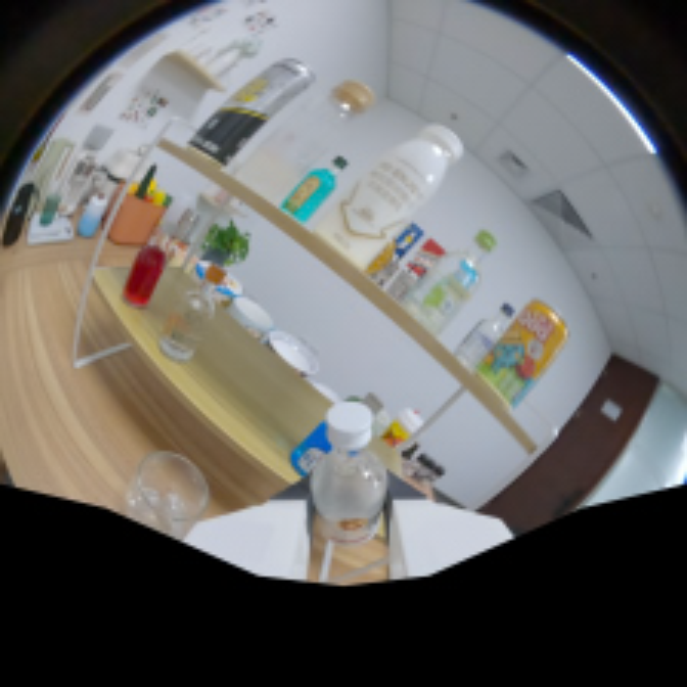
**Which has the lower depth value, the yellow bag at pixel (522, 351) or the green plant at pixel (228, 243)?**
The yellow bag.

**How far away does the big white bottle at pixel (400, 176) sit from the point where this was shot? Answer in mm.**
160 mm.

**Compute the depth of the wall shelf at pixel (345, 277) in camera coordinates. Answer in mm.**
168 mm.

**For my depth test, please say which of the wooden counter at pixel (231, 406) and the teal bottle at pixel (311, 191) is the farther object.**
The teal bottle.

